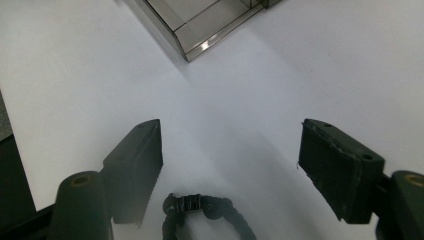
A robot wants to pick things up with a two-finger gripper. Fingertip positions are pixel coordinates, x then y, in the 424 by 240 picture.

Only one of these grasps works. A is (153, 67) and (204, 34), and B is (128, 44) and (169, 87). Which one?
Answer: A

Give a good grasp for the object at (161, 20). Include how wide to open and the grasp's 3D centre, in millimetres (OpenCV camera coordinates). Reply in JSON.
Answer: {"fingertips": [[161, 55], [187, 35]], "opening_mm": 25, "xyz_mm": [-28, -55, 162]}

